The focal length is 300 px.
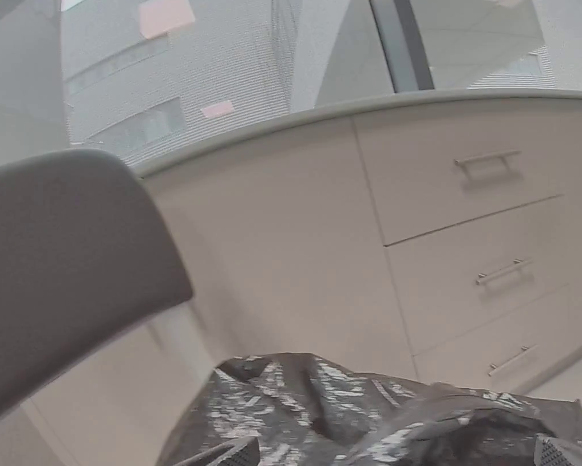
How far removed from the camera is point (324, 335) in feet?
1.60

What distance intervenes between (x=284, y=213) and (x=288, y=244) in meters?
0.05

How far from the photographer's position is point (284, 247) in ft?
1.56

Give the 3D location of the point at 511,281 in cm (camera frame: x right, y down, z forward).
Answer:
(44.6, 8.6, 48.8)

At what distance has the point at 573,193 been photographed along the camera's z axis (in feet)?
1.56

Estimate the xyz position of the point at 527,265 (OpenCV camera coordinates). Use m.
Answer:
(0.488, 0.050, 0.487)

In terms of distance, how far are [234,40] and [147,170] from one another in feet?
2.54

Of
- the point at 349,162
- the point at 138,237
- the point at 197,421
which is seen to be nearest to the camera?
the point at 197,421

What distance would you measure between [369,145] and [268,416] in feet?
1.36

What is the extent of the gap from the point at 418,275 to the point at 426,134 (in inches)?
9.73

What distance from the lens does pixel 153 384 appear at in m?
0.48

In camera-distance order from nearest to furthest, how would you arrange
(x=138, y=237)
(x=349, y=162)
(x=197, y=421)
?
(x=197, y=421), (x=138, y=237), (x=349, y=162)

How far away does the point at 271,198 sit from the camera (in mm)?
473

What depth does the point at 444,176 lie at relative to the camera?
1.550ft

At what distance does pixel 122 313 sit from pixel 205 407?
0.15 metres

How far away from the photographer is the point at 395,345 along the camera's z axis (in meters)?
0.49

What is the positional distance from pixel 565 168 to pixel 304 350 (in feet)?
2.21

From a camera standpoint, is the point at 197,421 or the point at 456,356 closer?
the point at 197,421

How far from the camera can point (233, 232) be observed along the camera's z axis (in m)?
0.47

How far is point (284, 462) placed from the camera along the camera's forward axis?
6.10 inches

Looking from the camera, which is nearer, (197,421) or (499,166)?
(197,421)

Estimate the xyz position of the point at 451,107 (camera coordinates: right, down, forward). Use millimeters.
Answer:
(264, -236, 465)

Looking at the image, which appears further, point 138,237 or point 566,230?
point 566,230
